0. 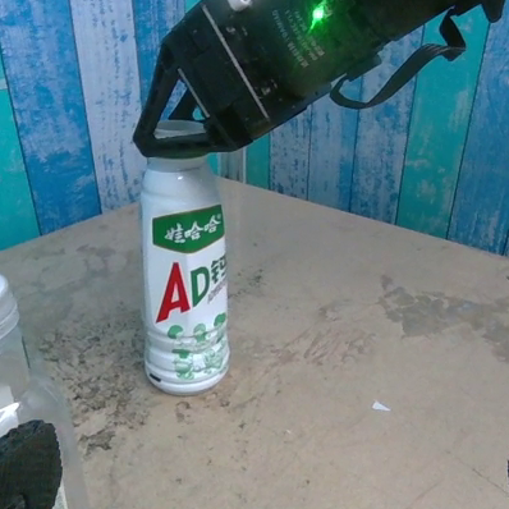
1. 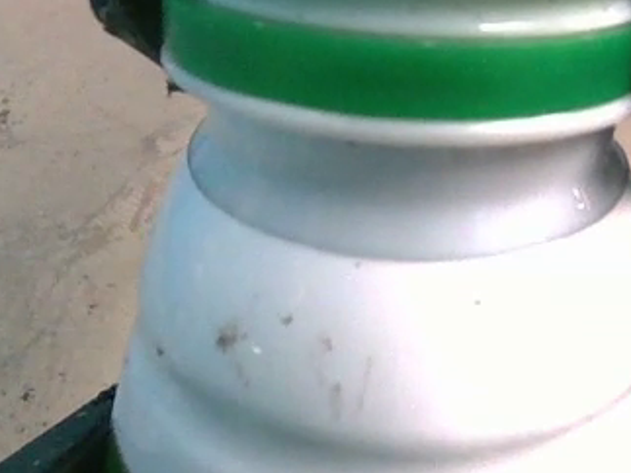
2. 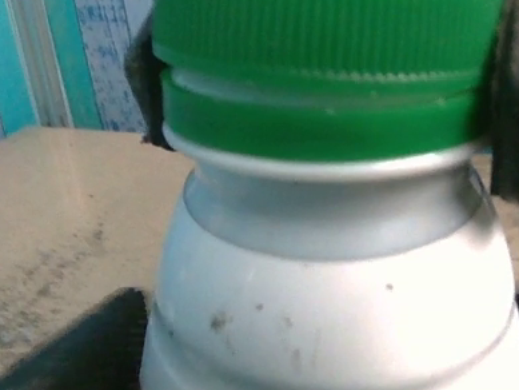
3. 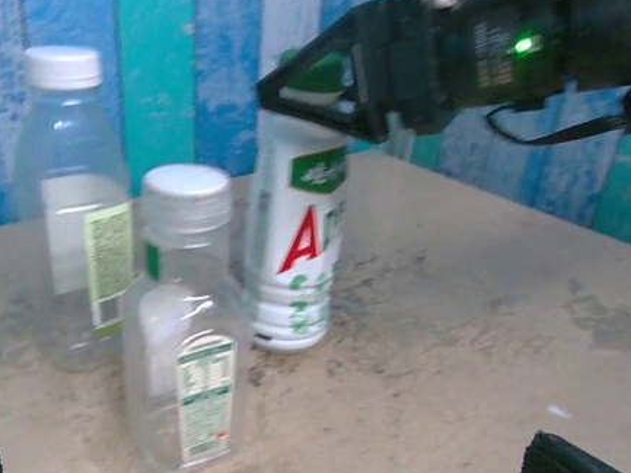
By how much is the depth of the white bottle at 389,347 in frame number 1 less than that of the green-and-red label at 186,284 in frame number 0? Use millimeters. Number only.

279

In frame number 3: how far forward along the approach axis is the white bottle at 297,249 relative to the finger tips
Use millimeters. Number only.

266

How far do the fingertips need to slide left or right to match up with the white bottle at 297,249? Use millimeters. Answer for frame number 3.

right: 25

